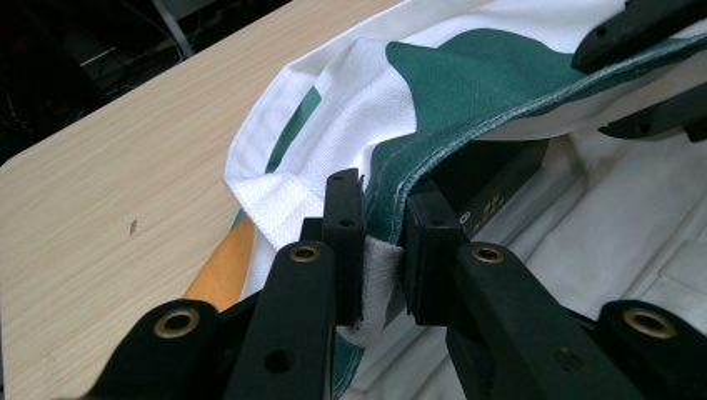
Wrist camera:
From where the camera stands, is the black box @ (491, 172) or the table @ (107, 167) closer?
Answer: The black box
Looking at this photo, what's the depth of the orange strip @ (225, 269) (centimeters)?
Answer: Approx. 21.4 centimeters
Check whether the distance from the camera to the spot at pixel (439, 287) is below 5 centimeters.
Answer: No
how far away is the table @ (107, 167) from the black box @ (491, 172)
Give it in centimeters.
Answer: Approx. 35.7 centimeters
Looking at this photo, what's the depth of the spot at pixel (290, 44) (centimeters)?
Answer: Approx. 42.6 centimeters
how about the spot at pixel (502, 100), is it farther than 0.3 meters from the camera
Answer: No
